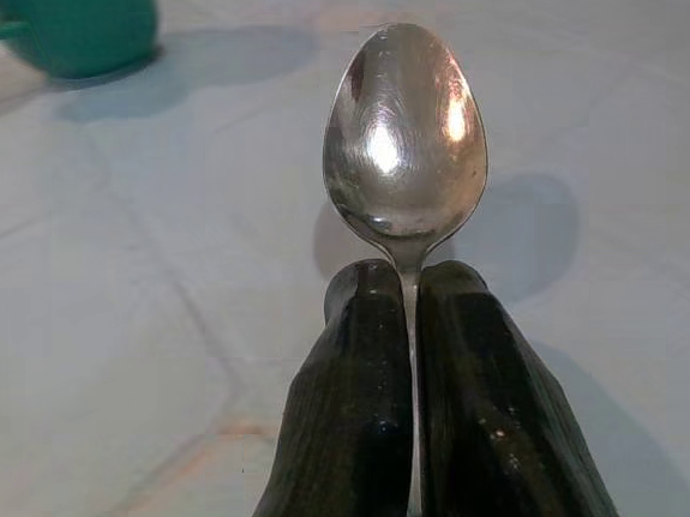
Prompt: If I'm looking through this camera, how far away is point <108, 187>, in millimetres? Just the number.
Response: 175

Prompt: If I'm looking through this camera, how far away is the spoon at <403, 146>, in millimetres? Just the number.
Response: 116

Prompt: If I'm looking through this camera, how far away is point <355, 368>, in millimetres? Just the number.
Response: 66

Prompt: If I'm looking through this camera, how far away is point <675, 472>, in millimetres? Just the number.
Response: 94

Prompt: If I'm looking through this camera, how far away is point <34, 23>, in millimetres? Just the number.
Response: 217

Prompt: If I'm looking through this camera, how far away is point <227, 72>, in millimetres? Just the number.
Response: 236

